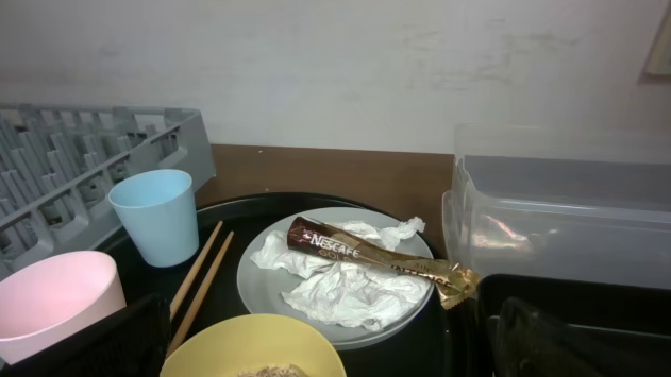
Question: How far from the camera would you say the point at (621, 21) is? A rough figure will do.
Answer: 48 centimeters

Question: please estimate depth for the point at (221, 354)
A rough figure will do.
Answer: 23 centimeters

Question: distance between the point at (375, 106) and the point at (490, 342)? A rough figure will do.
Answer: 42 centimeters

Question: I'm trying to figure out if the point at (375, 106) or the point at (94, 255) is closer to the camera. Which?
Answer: The point at (94, 255)

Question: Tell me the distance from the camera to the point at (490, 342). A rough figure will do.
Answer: 26 centimeters

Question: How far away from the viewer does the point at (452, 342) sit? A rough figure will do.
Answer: 27 centimeters

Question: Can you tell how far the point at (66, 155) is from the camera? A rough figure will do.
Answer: 56 centimeters

